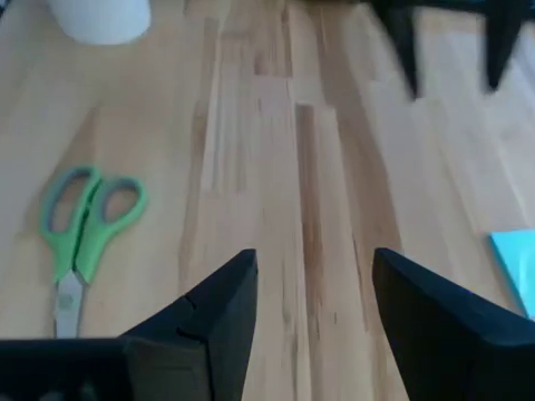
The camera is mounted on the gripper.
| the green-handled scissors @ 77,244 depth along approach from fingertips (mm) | 141 |
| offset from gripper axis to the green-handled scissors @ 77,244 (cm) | 16.7 to the left, 6.8 down |
